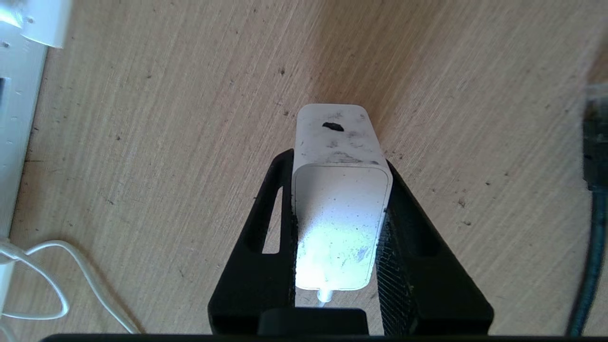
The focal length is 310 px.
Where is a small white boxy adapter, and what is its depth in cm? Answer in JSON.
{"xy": [343, 177], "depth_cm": 9.2}
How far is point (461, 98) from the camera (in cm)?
13.1
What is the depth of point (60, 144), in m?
0.169
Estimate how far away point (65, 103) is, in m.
0.163
